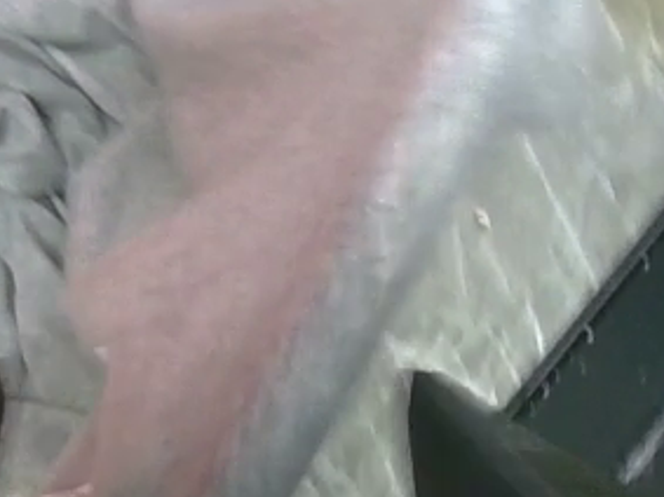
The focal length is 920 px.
Q1. Relative to the spot at <71, 439>, how far back does the spot at <644, 259> sit in centimetres?
A1. 11.8 cm.

Q2. how far is the spot at <439, 486> from the spot at <71, 439> in real life
In centimetres, please.
A2. 33.3 cm.

Q3. Is the spot at <439, 486> nearer the camera than the spot at <43, 430>, or is it the reverse?
A3. The spot at <439, 486>.

